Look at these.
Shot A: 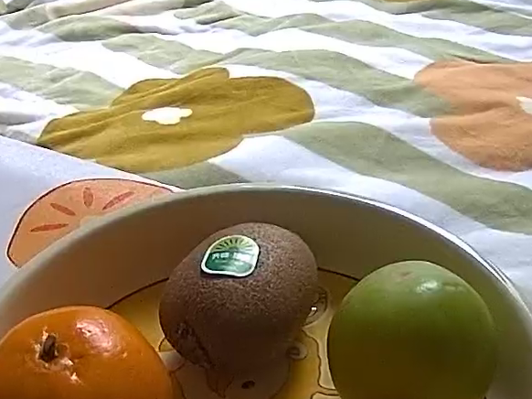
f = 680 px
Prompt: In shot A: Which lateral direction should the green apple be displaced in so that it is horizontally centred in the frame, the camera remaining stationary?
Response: Left

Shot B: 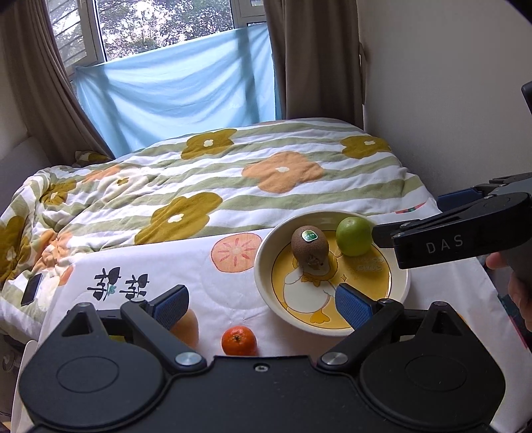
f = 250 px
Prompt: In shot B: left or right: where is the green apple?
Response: Right

